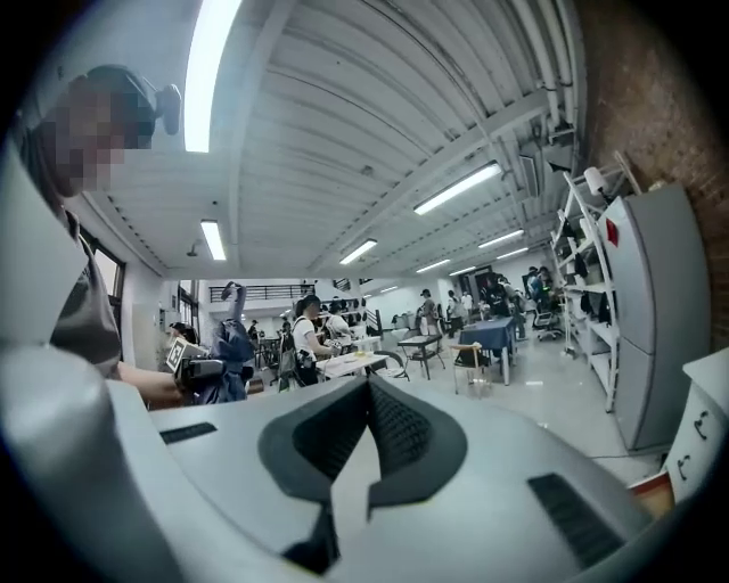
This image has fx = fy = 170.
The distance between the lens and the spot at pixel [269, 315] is 5.186 metres.
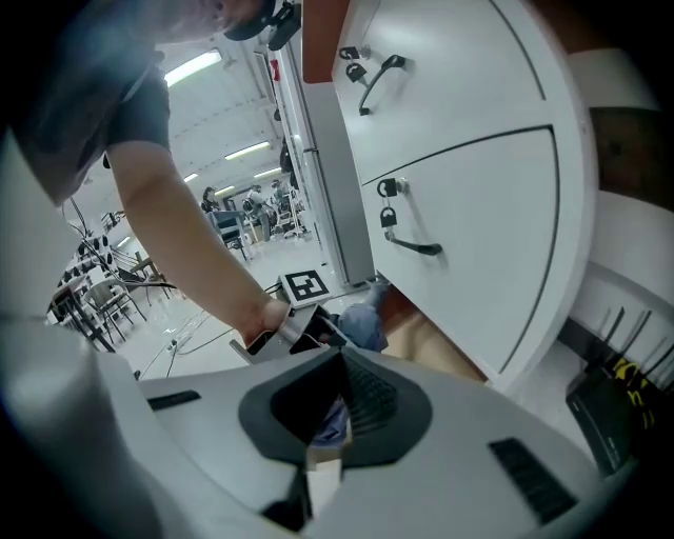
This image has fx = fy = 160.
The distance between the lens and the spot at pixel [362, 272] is 0.824 metres.
